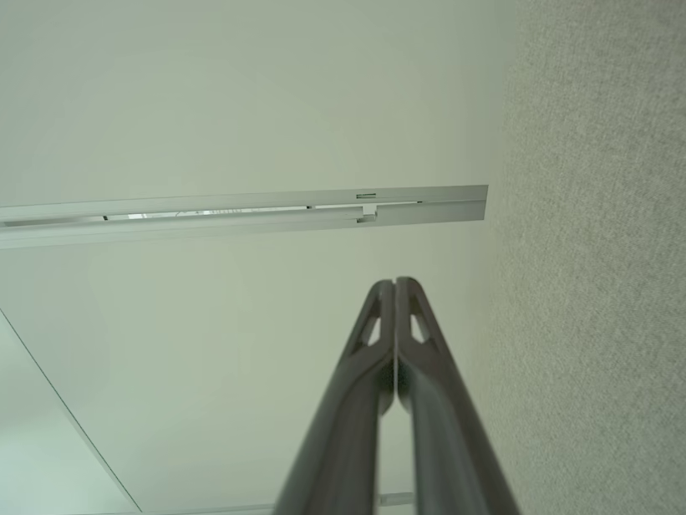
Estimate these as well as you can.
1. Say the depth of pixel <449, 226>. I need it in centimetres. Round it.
78 centimeters
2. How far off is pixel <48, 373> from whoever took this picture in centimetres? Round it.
102 centimeters
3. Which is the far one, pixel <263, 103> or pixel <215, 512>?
Pixel <215, 512>
